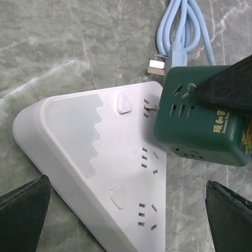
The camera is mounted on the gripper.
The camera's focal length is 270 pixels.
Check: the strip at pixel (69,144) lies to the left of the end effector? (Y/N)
Y
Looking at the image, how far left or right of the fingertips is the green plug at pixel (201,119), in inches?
Right: 1.7 in
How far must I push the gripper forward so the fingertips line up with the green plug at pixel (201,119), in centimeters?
4.0 cm
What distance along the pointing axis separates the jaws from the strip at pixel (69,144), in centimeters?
1.9 cm
